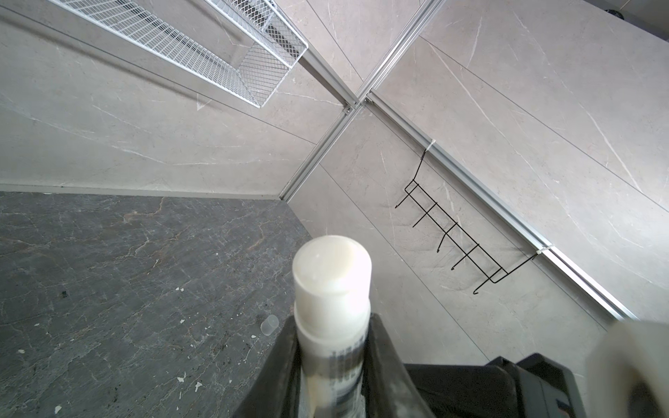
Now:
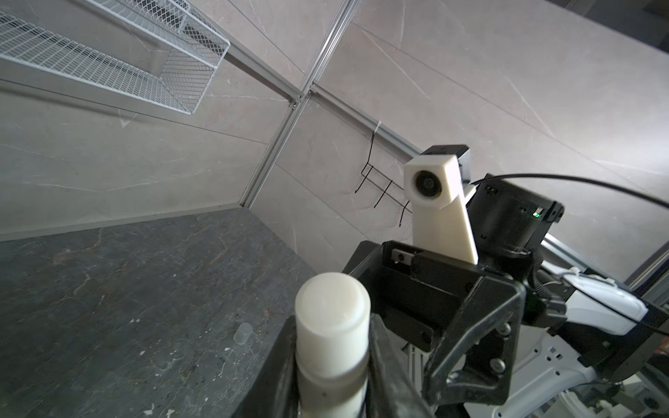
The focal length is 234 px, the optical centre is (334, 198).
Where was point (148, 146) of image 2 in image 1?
[214, 130]
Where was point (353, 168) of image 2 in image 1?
[396, 182]
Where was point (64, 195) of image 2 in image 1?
[140, 163]
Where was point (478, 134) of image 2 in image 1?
[544, 170]
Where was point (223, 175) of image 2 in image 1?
[271, 167]
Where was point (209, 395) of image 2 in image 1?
[233, 378]
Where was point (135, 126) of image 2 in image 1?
[207, 111]
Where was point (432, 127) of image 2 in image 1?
[491, 155]
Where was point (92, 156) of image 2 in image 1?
[168, 132]
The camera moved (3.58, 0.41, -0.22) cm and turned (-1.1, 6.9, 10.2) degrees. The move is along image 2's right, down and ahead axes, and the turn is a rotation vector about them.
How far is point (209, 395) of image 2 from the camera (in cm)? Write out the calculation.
Match in image 1: (233, 378)
Lens distortion: small, but non-square pixels can throw off triangulation
Estimated depth ≈ 34.6 cm
